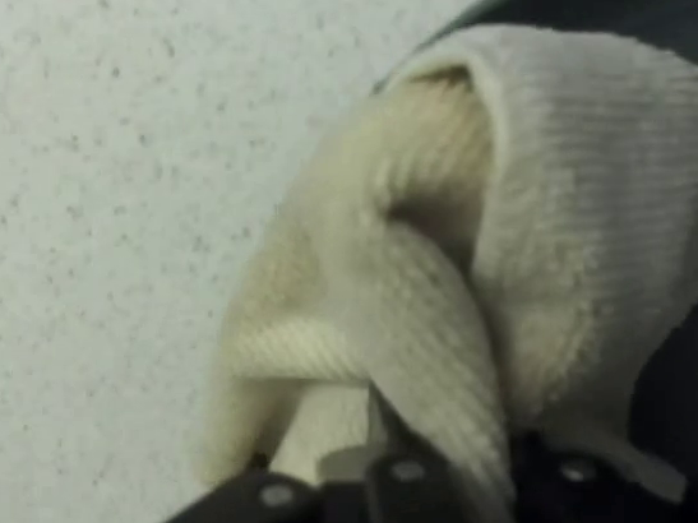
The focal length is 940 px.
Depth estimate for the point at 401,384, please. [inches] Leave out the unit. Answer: 5.6
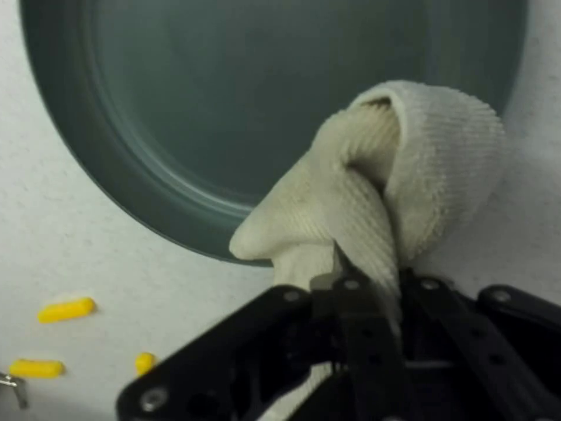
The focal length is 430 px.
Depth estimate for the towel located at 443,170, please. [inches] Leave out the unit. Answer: 5.4
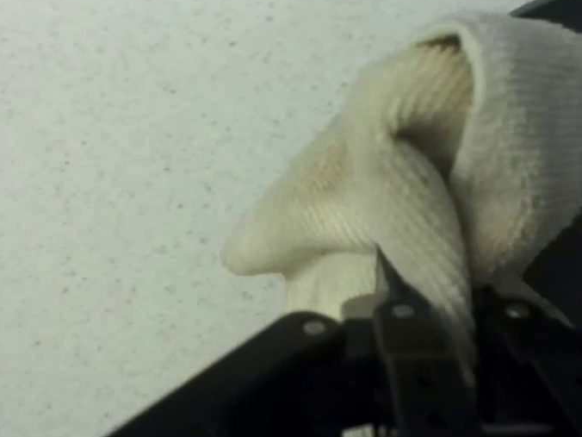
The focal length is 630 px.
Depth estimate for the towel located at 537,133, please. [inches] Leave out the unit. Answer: 5.3
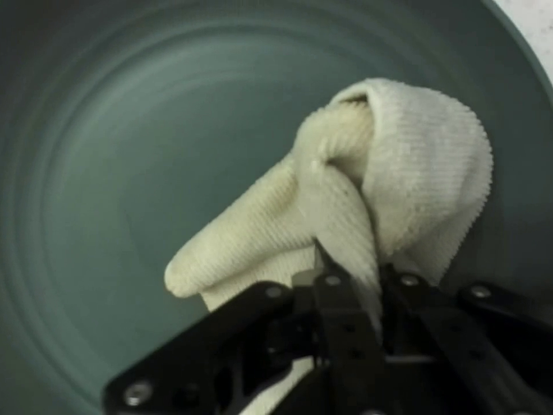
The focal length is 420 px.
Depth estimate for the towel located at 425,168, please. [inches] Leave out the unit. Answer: 5.5
